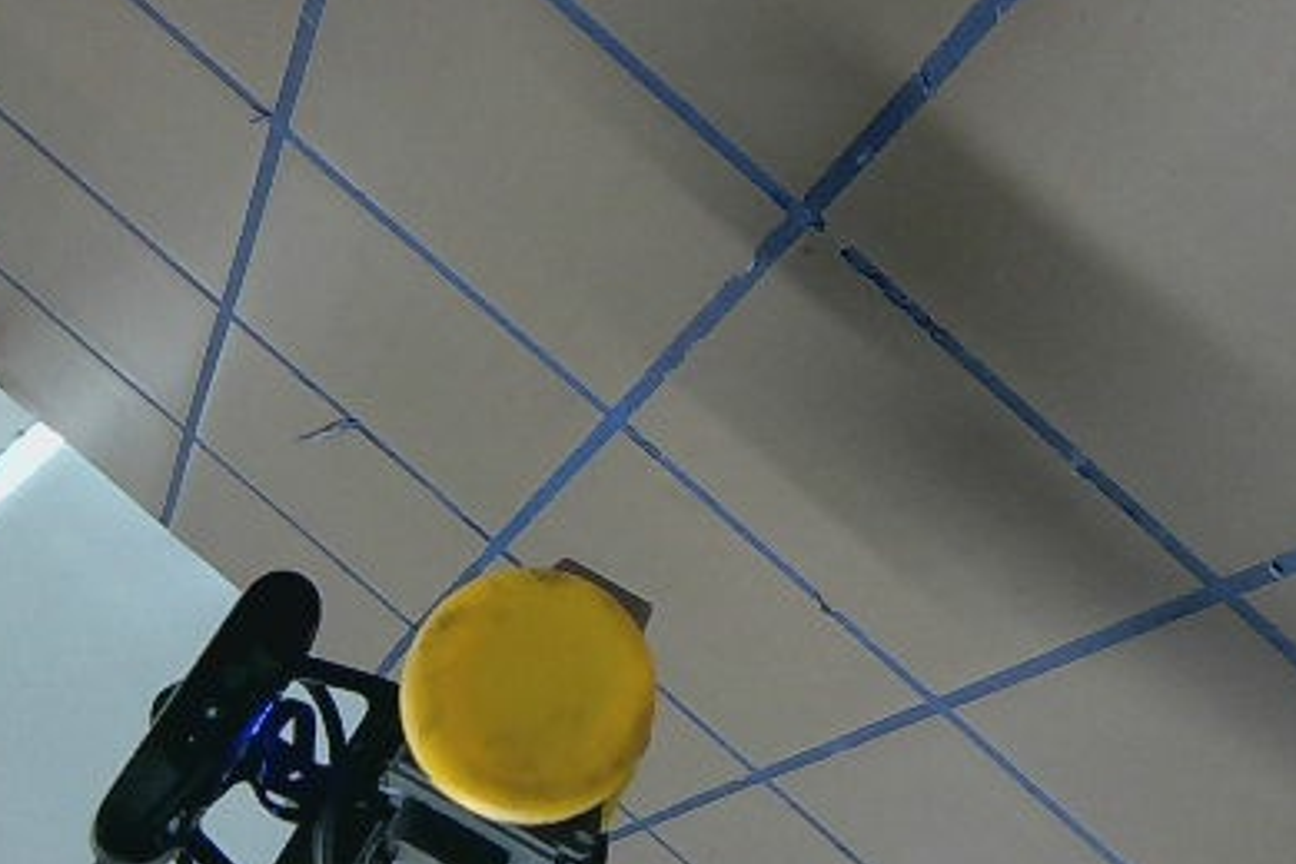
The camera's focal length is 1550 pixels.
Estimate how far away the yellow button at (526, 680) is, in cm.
31.9
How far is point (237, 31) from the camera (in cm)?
79.5
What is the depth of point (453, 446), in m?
0.983
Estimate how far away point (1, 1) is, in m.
0.917
